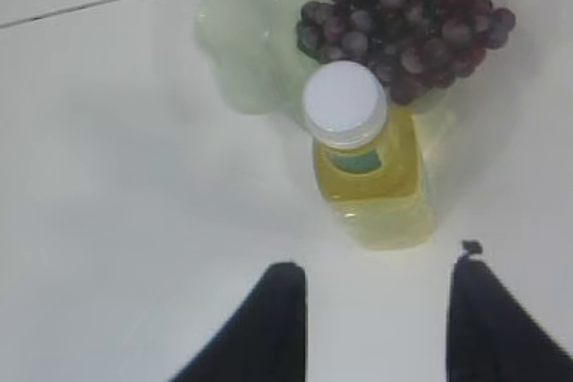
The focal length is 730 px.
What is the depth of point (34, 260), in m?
0.571
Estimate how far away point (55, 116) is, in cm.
61.8
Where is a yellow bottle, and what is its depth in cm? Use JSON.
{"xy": [369, 170], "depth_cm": 39.6}
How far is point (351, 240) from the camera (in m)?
0.534
